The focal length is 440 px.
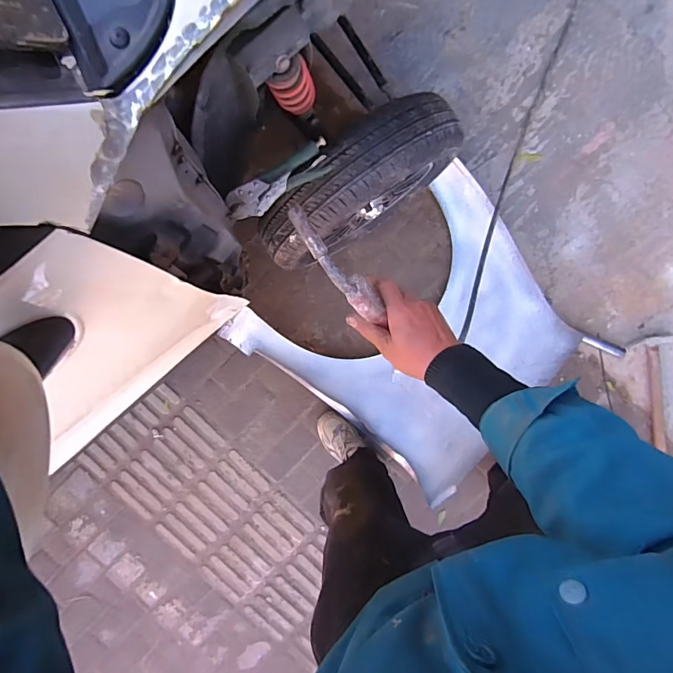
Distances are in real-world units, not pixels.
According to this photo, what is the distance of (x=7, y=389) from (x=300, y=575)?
4.377ft

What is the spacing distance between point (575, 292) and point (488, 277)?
0.881ft

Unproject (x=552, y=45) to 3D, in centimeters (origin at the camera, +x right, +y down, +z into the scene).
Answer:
(59.1, -79.6, 120.0)

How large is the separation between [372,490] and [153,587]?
40.79 inches

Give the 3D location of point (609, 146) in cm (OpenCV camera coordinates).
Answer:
(76.9, -53.5, 123.3)

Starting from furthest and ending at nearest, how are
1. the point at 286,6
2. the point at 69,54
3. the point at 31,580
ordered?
1. the point at 286,6
2. the point at 69,54
3. the point at 31,580

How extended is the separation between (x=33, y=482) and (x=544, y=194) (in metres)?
1.376

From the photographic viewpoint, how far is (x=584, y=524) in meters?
0.354

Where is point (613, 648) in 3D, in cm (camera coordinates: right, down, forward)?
(14.4, 16.2, 22.8)

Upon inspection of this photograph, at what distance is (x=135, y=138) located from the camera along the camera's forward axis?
398mm

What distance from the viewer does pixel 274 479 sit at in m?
1.424

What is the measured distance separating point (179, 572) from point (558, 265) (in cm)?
155.2

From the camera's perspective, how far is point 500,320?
1318 millimetres

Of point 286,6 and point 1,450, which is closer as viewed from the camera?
point 1,450

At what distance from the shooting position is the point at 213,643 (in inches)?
58.34

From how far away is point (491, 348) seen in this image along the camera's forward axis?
4.380 ft

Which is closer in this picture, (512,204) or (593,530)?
(593,530)

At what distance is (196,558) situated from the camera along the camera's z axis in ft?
4.733

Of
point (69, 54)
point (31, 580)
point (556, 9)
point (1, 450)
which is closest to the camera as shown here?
point (31, 580)

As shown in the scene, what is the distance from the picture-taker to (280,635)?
4.777 feet

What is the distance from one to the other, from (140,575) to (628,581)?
1.588 metres

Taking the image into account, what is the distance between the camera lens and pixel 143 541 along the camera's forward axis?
1448mm
